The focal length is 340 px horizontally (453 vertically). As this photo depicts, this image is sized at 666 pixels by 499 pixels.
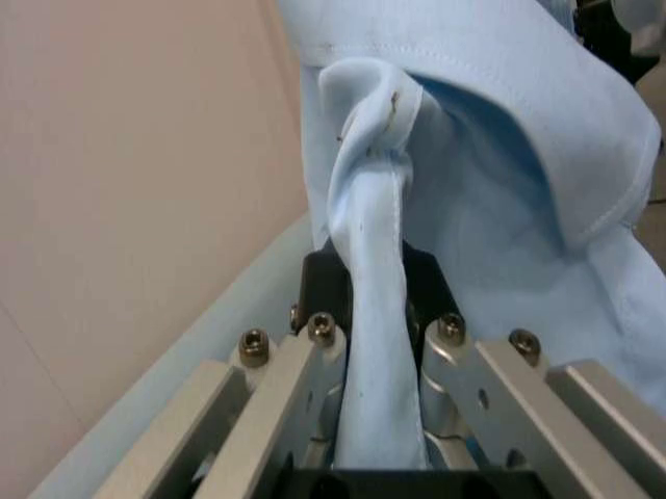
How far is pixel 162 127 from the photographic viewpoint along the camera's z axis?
0.668m

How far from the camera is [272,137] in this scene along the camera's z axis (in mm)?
891

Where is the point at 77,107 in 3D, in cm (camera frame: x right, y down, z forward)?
(-41.5, -17.9, 55.2)

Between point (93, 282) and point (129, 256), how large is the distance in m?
0.066

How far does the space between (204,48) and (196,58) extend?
32mm

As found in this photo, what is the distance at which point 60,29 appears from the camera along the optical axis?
1.766 ft

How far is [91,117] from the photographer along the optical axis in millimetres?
569

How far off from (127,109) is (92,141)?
7.9 cm

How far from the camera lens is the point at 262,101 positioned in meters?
0.869

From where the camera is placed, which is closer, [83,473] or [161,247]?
[83,473]

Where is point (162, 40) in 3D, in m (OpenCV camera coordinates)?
(-0.334, -0.319, 0.673)

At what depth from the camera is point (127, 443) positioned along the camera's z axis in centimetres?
48.5

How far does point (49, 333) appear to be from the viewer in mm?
534

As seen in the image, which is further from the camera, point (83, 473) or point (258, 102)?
point (258, 102)

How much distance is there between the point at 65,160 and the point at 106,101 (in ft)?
0.352

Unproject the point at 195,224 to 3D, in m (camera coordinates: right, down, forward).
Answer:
(-0.286, -0.045, 0.717)

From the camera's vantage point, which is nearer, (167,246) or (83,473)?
(83,473)

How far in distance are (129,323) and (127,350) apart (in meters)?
0.037

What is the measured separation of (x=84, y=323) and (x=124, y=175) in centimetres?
20.6

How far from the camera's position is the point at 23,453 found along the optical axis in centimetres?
50.8

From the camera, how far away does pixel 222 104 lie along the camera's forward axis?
2.545 feet
